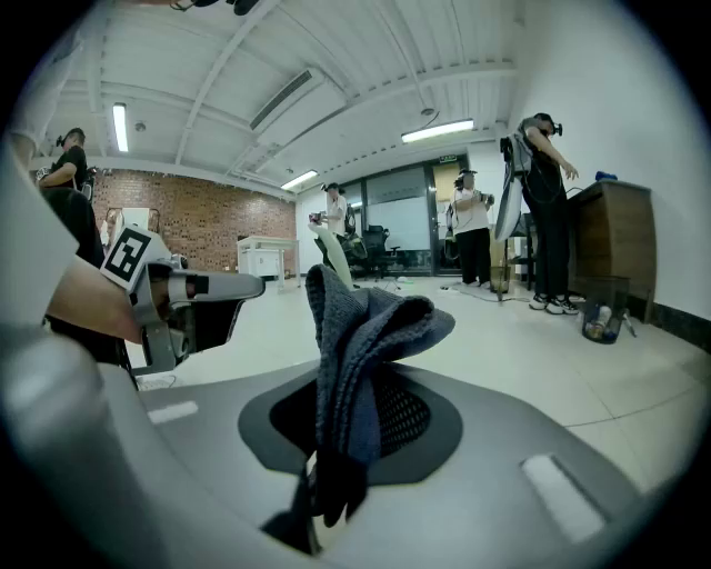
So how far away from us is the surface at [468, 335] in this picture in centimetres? Estimated at 63 centimetres.
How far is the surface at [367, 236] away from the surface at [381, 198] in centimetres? Around 131 centimetres, point to point.
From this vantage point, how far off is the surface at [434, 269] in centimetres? Around 327 centimetres.
